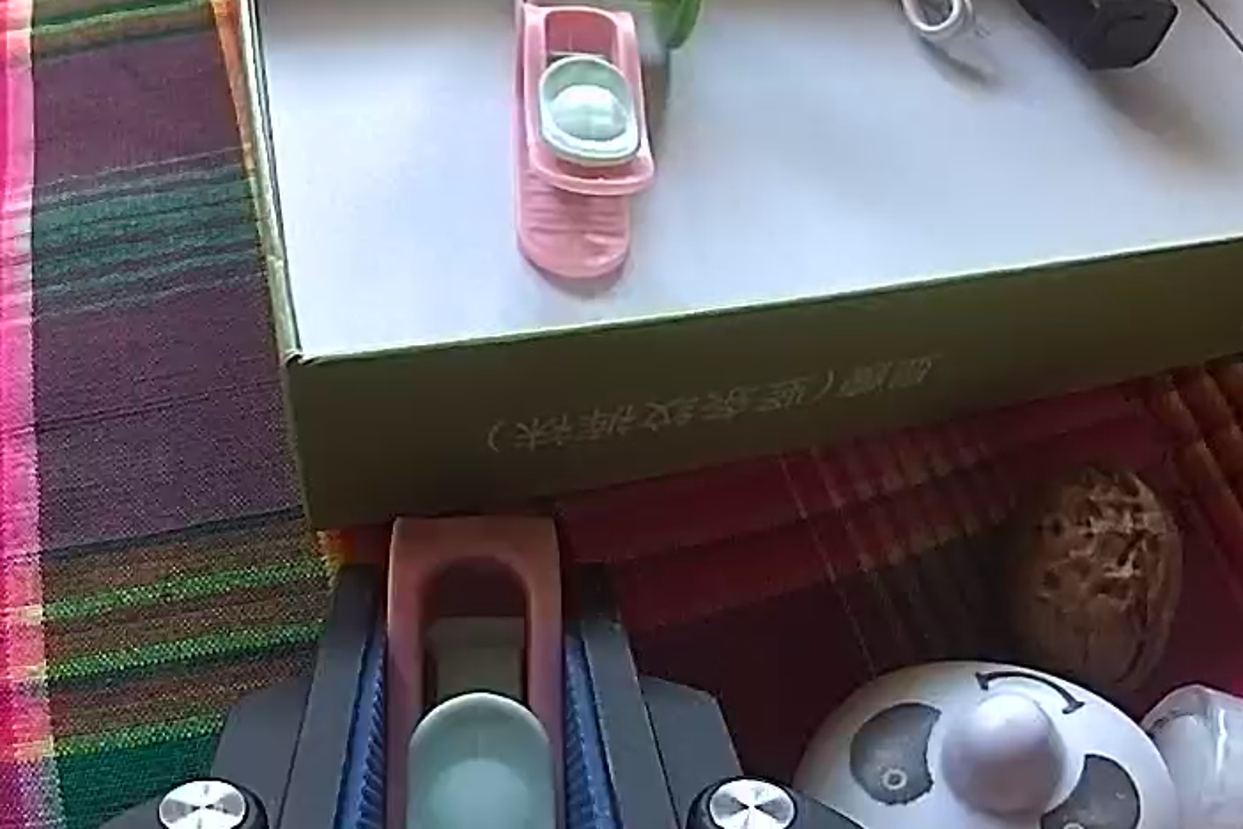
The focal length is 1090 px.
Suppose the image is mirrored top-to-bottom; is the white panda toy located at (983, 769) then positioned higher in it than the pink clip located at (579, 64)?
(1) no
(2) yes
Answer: (2) yes
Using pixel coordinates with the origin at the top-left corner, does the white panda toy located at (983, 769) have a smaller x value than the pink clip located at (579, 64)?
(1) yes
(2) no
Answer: (2) no
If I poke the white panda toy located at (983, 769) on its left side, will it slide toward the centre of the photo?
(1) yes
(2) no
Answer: (2) no
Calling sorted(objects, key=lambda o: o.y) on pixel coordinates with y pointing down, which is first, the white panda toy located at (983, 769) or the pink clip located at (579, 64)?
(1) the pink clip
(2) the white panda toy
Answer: (1) the pink clip
